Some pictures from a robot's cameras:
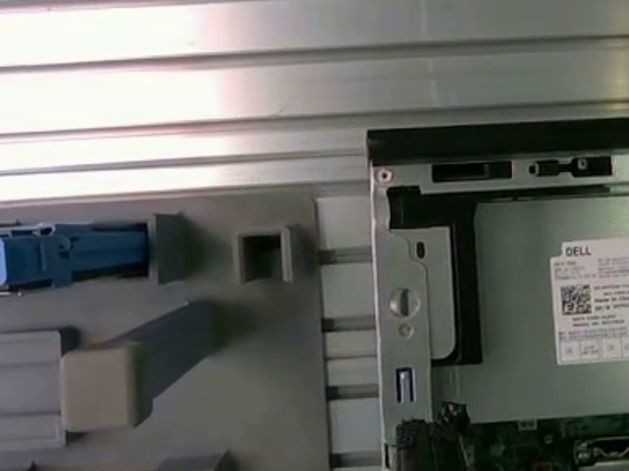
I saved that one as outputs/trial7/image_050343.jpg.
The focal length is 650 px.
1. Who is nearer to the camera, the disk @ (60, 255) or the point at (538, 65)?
The disk @ (60, 255).
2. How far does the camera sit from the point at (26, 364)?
About 38.8 cm.
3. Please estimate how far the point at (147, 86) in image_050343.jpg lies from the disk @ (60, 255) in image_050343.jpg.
About 16.2 cm.
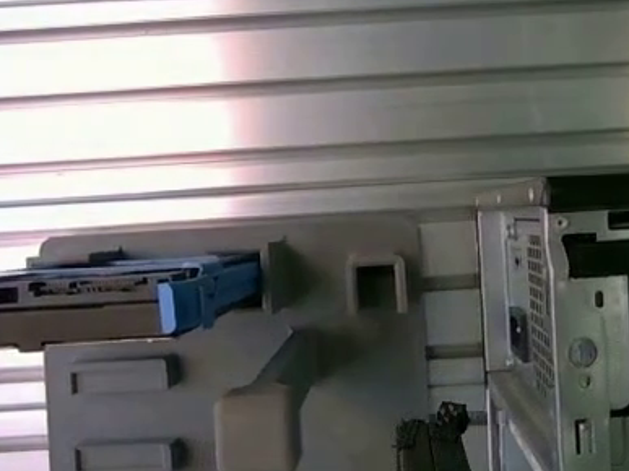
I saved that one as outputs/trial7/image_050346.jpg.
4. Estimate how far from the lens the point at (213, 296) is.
About 25.5 cm.
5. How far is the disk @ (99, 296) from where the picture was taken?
About 23.2 cm.
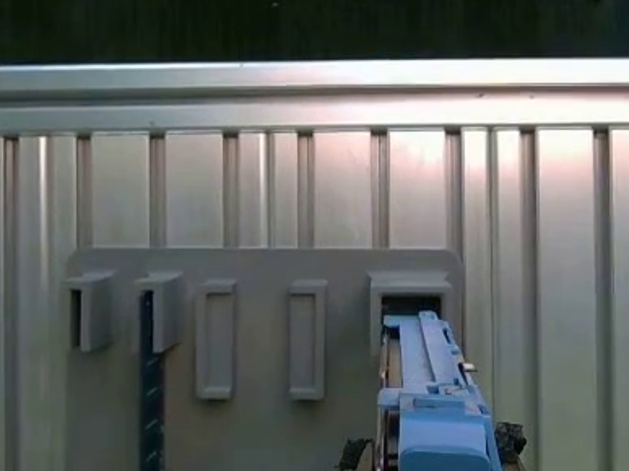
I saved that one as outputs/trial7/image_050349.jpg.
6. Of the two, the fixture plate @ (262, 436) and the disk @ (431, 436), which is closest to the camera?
The disk.
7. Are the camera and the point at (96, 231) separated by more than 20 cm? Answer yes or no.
Yes.
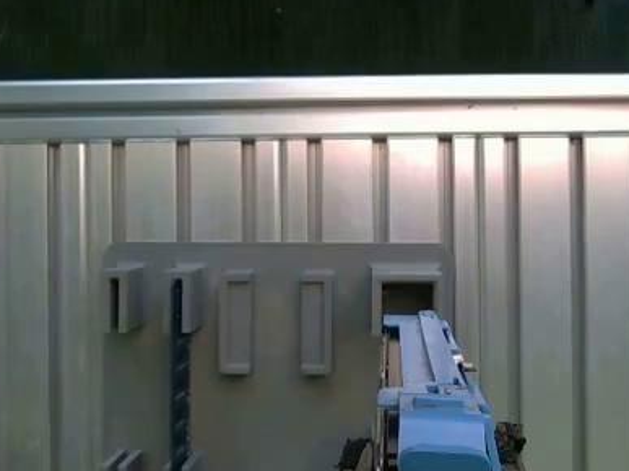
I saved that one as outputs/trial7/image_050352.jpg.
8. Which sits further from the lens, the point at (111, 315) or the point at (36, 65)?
The point at (36, 65).
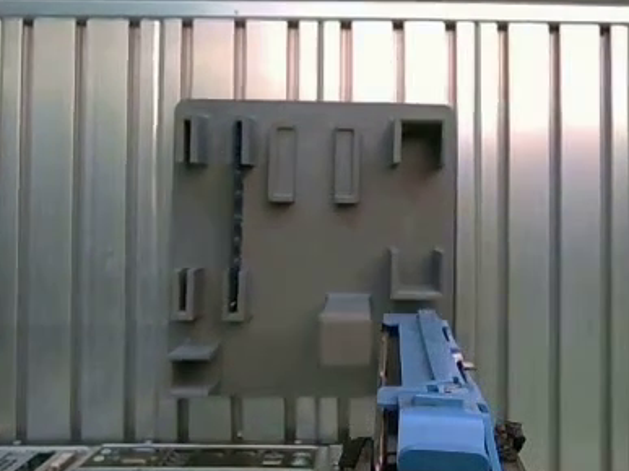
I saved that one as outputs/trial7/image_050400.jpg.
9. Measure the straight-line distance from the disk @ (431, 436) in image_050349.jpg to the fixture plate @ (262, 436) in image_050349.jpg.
About 23.1 cm.
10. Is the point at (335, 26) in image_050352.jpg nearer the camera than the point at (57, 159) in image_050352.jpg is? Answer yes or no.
No.
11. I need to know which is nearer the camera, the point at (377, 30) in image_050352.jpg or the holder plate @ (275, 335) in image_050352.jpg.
The holder plate @ (275, 335) in image_050352.jpg.
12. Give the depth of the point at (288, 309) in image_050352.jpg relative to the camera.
About 38.3 cm.
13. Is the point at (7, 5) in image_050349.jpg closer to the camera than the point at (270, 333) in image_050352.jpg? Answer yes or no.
No.
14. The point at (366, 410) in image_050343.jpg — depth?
About 38.1 cm.
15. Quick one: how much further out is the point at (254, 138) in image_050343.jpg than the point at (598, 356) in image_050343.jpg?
About 16.9 cm.
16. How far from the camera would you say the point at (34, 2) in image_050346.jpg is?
About 39.3 cm.
